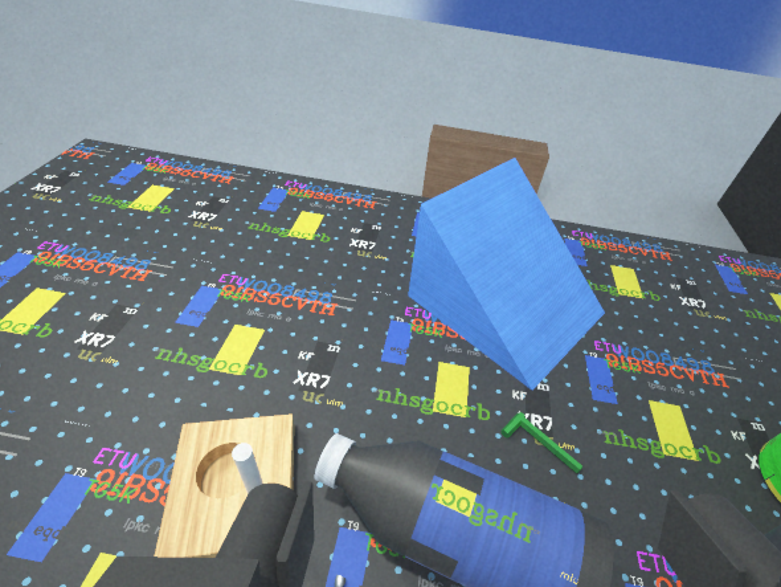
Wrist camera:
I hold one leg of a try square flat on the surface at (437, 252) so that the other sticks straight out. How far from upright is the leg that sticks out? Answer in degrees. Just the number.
90
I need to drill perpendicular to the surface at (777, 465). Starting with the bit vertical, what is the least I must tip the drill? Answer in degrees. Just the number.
90
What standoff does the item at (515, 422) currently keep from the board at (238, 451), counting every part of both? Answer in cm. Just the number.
15
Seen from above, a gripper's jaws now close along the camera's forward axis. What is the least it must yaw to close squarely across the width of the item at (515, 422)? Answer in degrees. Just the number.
47
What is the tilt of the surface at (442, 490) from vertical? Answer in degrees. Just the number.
85
